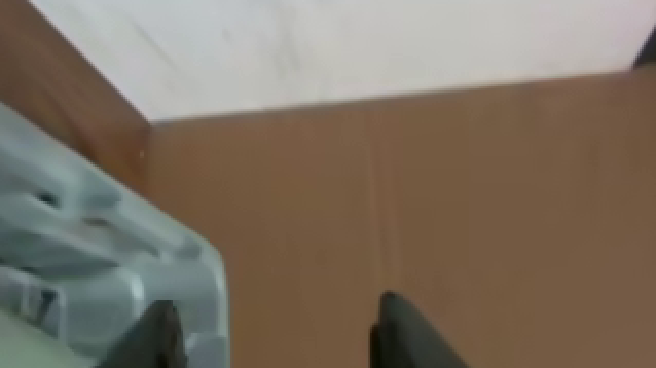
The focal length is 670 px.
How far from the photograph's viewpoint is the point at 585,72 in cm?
47.9

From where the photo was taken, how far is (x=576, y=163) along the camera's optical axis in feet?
1.51

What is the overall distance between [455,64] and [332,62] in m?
0.09

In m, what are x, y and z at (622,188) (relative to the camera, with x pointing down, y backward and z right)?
(0.001, -0.449, 0.187)

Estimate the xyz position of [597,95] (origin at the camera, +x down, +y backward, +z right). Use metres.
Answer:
(-0.062, -0.472, 0.184)

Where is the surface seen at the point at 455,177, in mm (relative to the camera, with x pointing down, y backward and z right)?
(-5, -471, 86)

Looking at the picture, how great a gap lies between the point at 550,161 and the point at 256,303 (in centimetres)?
22.0

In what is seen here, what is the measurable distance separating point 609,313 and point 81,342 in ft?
1.00

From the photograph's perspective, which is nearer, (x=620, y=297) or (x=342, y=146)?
(x=620, y=297)

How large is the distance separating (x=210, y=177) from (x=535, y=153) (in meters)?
0.23

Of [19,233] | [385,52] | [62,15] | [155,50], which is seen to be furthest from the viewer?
[385,52]

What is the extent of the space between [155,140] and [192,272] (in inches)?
8.17

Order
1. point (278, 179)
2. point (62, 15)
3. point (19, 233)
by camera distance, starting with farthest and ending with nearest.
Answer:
point (278, 179), point (62, 15), point (19, 233)

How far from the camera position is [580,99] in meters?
0.47

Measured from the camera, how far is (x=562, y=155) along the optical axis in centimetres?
46.3

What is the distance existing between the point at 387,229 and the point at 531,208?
0.09 metres

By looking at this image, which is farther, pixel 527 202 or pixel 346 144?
pixel 346 144

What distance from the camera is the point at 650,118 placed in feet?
1.51

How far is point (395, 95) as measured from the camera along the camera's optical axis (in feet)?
1.65

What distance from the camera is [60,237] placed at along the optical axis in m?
0.26

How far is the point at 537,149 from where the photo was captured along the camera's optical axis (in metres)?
0.47

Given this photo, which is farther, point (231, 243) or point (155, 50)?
point (231, 243)

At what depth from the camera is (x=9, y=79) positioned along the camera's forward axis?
327 millimetres
